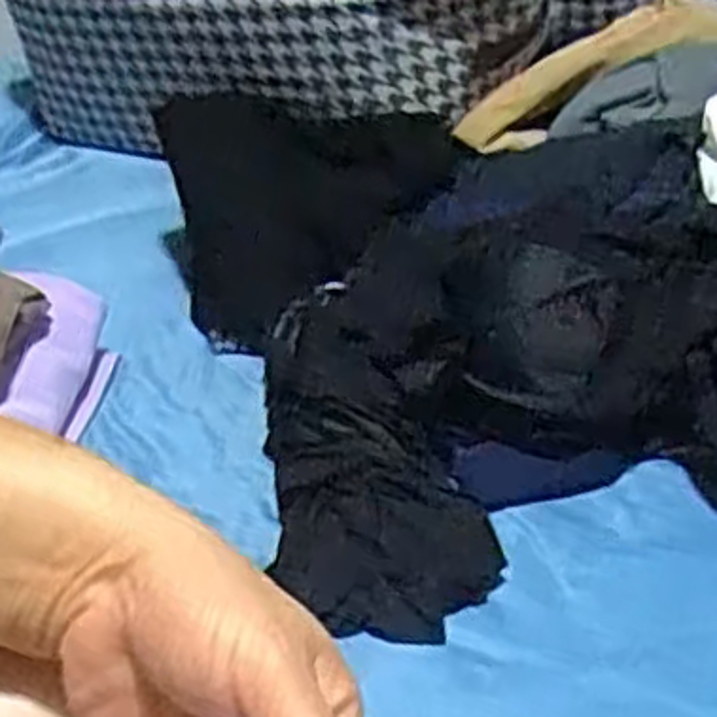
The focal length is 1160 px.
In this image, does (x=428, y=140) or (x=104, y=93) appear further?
(x=104, y=93)

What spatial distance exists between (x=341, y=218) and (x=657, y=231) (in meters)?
0.250

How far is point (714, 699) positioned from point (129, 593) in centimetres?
38.2

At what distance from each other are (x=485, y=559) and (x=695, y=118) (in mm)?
369

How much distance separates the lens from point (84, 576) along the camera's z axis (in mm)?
344

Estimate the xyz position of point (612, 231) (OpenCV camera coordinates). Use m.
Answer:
(0.163, -0.082, 0.754)

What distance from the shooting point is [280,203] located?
2.946 ft

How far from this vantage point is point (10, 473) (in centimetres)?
35.5

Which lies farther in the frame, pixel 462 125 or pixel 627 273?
pixel 462 125

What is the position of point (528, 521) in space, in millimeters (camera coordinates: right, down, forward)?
(100, 96, 696)

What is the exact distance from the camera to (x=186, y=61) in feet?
3.117

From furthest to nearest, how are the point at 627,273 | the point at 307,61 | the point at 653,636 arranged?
the point at 307,61 → the point at 627,273 → the point at 653,636

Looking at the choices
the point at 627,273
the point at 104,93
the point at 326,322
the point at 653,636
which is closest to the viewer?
the point at 653,636

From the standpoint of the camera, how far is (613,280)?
714 mm

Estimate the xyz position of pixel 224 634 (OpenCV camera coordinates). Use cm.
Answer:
(-3.8, 7.7, 32.6)

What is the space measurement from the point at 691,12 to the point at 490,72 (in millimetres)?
160

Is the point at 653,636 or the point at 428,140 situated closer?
the point at 653,636

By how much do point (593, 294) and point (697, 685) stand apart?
0.769ft

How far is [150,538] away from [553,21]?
93.8 centimetres

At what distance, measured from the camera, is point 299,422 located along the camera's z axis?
2.424ft

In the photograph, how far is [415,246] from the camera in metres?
0.828

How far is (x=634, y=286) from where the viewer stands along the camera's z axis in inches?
27.88

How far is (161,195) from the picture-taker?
3.339 ft
